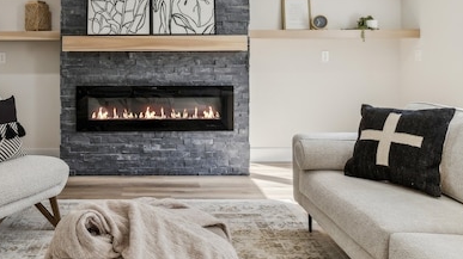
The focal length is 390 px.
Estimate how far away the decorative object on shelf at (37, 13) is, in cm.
394.7
